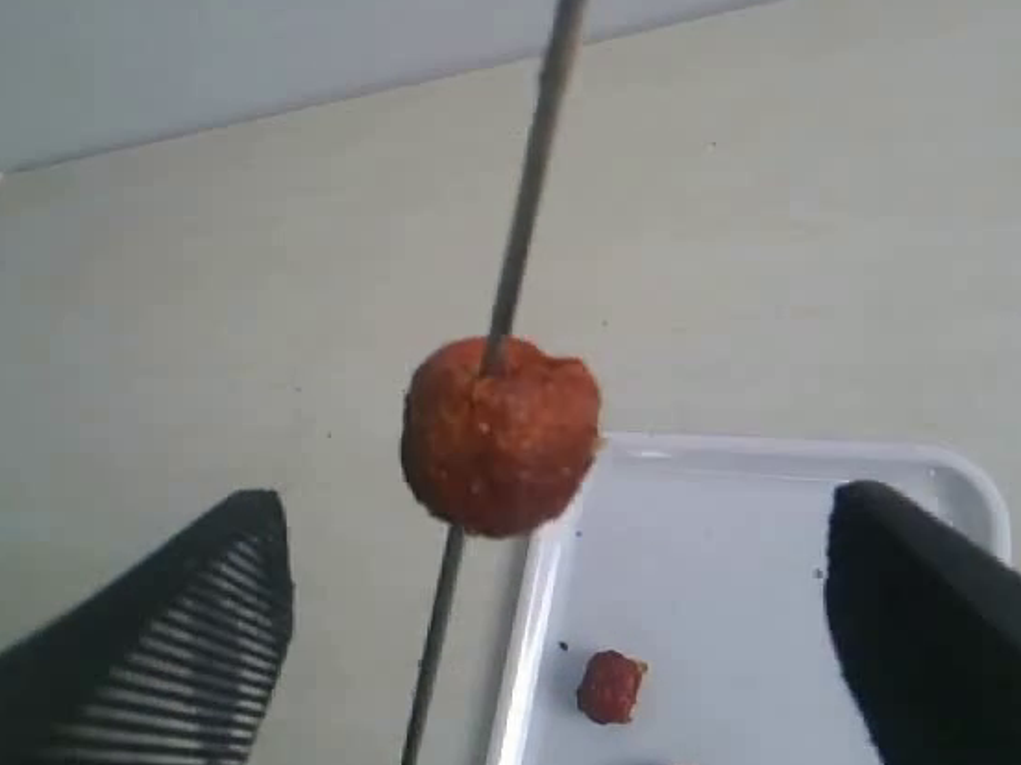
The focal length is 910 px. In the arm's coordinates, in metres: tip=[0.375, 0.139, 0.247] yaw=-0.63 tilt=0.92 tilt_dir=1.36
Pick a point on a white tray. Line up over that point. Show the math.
White tray: pixel (683, 564)
Spot straight below the gripper: (883, 682)
Gap right in the picture: about -0.075 m
Gap up in the picture: about 0.047 m
Picture right, in the arm's axes = (cos(yaw), sin(yaw)) = (cos(-0.63), sin(-0.63)) = (0.808, -0.589)
Picture up, in the arm's axes = (-sin(yaw), cos(yaw)) = (0.589, 0.808)
Move = gap right * picture right + gap up * picture up = -0.075 * (0.808, -0.589) + 0.047 * (0.589, 0.808) = (-0.033, 0.082) m
Target = tip + move = (0.375, 0.139) + (-0.033, 0.082) = (0.342, 0.221) m
Distance to move = sqrt((-0.033)^2 + 0.082^2) = 0.088 m
Lined up already (within 0.02 m)? 0.088 >= 0.02, so no
